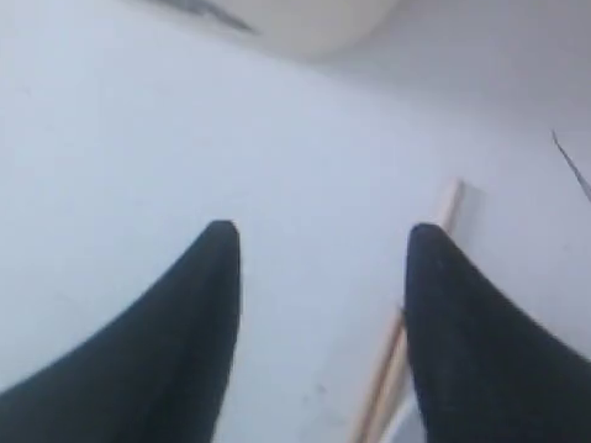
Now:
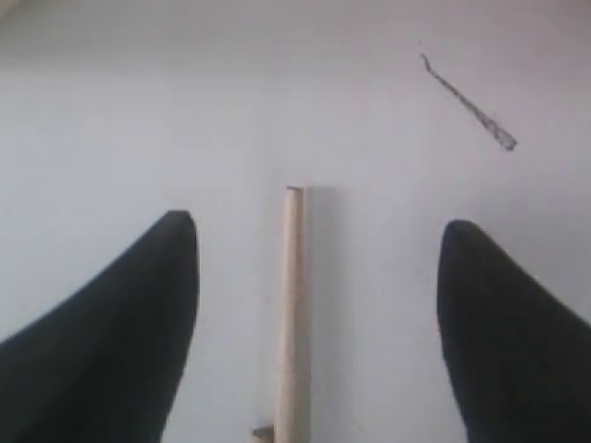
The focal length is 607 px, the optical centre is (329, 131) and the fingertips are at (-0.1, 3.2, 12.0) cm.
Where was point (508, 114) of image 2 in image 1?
out of view
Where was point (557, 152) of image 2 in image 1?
out of view
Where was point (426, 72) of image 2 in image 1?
[552, 141]
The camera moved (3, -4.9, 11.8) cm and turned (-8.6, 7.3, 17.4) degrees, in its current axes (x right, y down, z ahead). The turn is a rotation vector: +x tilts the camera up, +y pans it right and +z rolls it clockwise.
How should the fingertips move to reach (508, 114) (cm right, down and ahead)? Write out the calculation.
In image 1: out of view, so can't triangulate
Estimated depth ≈ 18.5 cm
Right of the camera = (x − centre x) × depth / focal length = (508 − 329) × 18.5 / 607 = 5.5 cm
Down from the camera = (y − centre y) × depth / focal length = (114 − 131) × 18.5 / 607 = -0.5 cm
From the fingertips = (right, down, depth) − fingertips = (5.5, -0.5, 18.5) − (-0.1, 3.2, 12.0) = (5.6, -3.7, 6.5) cm
Is that point where the fingertips would close? no
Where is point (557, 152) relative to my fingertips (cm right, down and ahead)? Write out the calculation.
In image 1: out of view, so can't triangulate
Estimated depth ≈ 18.5 cm
Right of the camera = (x − centre x) × depth / focal length = (557 − 329) × 18.5 / 607 = 6.9 cm
Down from the camera = (y − centre y) × depth / focal length = (152 − 131) × 18.5 / 607 = 0.6 cm
From the fingertips = (right, down, depth) − fingertips = (6.9, 0.6, 18.5) − (-0.1, 3.2, 12.0) = (7.0, -2.6, 6.5) cm
Is that point where the fingertips would close? no
